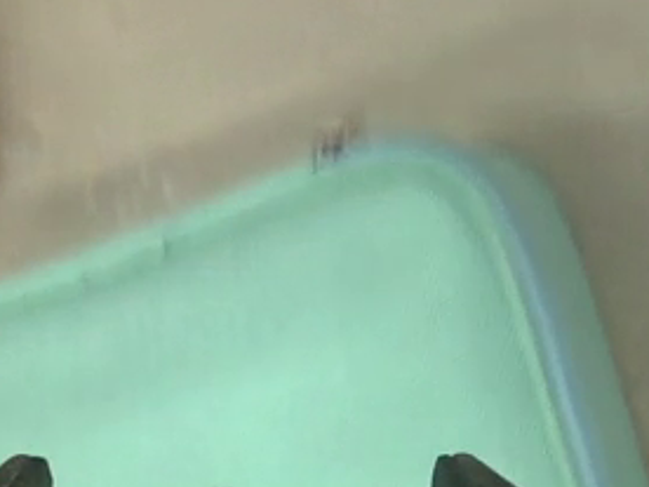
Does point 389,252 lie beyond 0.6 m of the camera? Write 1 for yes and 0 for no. 0
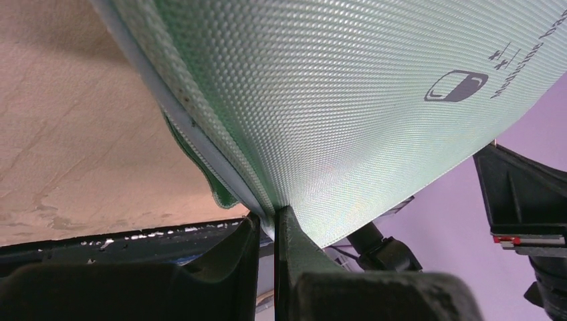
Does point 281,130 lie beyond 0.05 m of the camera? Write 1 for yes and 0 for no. 1
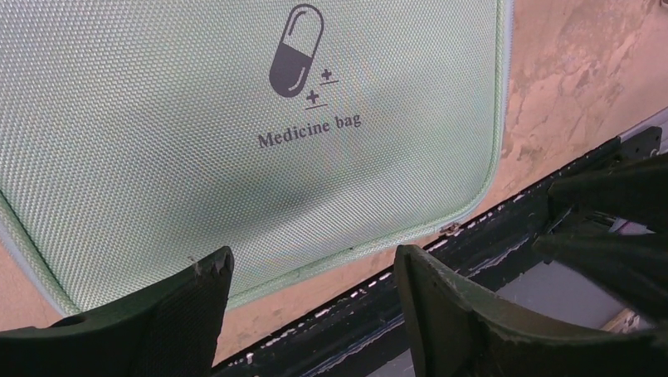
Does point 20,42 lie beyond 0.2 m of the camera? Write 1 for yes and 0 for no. 0
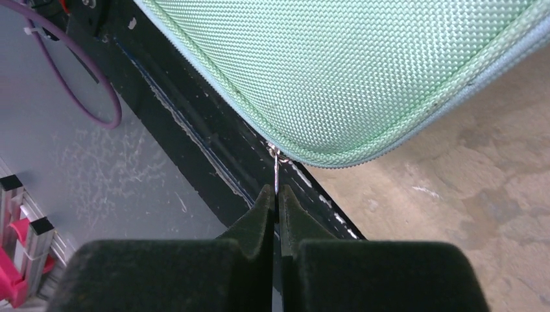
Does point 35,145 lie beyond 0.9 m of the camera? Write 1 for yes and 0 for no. 0
